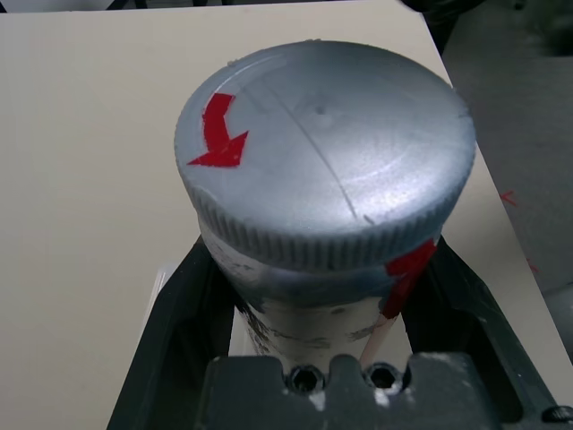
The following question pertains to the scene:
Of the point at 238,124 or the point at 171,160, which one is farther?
the point at 171,160

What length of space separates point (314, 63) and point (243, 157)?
0.032m

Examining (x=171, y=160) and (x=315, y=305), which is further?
(x=171, y=160)

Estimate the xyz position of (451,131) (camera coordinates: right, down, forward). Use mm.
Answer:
(32, -17, 69)

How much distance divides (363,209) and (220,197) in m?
0.025

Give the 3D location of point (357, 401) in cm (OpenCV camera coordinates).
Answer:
(1.1, 3.0, 5.6)

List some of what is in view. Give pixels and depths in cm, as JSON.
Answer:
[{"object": "grey cap", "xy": [324, 161], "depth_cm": 6.5}]

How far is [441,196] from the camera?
0.061m

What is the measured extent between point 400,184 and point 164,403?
0.060m

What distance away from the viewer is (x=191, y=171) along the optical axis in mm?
66

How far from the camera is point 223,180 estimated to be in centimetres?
6.4

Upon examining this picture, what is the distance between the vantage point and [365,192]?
0.202ft

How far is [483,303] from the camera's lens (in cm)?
7.6

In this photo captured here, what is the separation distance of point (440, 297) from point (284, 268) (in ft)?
0.128

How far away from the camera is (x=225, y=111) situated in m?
0.073

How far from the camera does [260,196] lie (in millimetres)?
62

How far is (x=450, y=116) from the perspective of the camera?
0.234 feet
